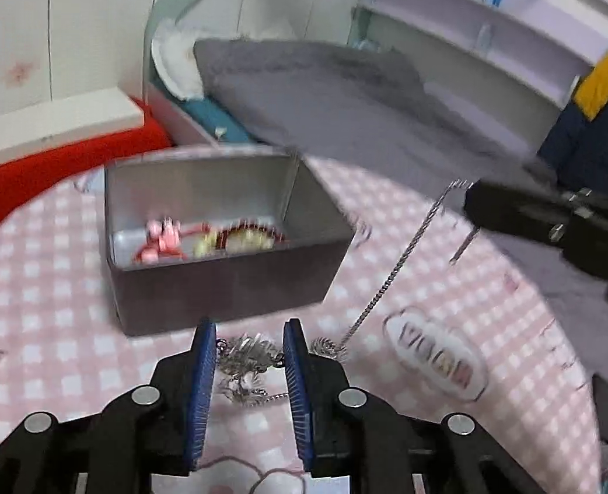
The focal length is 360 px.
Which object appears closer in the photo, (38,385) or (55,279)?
(38,385)

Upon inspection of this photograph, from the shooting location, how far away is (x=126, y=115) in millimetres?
996

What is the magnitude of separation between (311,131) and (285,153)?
702 millimetres

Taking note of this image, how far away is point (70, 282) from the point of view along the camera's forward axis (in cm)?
20.8

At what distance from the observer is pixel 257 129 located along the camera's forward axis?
36.98 inches

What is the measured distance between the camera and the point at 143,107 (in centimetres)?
120.9

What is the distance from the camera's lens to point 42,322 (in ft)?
0.591

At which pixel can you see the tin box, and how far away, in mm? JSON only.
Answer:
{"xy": [230, 288], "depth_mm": 200}

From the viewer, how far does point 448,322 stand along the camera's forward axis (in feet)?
0.904

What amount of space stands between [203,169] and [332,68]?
1240 mm

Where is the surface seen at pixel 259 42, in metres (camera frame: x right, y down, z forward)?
(-0.142, -0.749, 1.167)

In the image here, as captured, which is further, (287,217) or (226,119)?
(226,119)

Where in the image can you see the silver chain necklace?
(248, 364)

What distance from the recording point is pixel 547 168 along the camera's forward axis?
3.943 ft

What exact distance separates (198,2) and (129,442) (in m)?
1.499

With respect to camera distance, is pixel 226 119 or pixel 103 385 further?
pixel 226 119

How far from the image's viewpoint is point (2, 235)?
0.699 ft

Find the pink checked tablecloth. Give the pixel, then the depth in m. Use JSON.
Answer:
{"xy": [26, 323], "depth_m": 0.175}

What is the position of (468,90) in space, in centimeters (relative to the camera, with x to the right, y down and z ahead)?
(79.7, -71.6, 146.1)

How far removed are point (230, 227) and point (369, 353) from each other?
138mm
